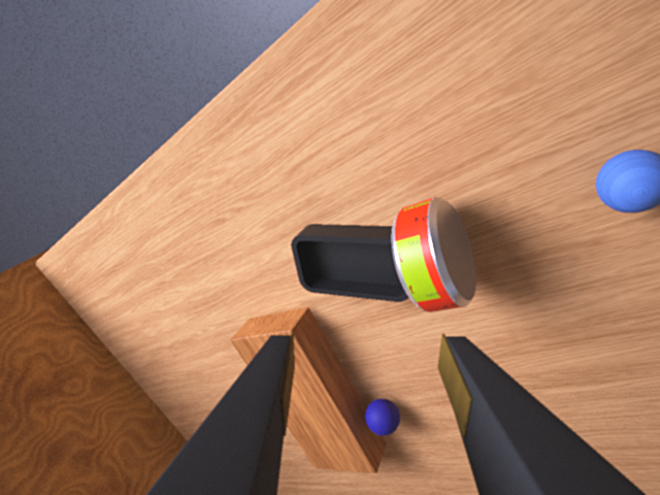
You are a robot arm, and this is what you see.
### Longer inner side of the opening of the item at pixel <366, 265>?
10 centimeters

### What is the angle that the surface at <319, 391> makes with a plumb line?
89°

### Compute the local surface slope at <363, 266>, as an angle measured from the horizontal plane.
0°

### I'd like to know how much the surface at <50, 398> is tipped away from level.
90°

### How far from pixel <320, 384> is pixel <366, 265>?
15 centimeters

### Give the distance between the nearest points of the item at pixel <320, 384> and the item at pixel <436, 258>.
16 centimeters

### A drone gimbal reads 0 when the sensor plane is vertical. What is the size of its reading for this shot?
52°

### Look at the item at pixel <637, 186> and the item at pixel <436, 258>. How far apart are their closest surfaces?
9 centimeters

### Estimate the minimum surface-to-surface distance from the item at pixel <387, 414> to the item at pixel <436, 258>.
18 centimeters

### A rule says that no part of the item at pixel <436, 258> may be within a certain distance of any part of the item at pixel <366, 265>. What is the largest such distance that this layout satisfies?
1 centimeter

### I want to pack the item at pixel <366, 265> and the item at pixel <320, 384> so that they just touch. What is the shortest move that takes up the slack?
4 centimeters

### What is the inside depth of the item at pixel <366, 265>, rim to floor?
2 centimeters

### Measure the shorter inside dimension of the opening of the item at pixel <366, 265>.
5 centimeters

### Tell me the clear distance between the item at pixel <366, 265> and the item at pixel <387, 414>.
15 centimeters

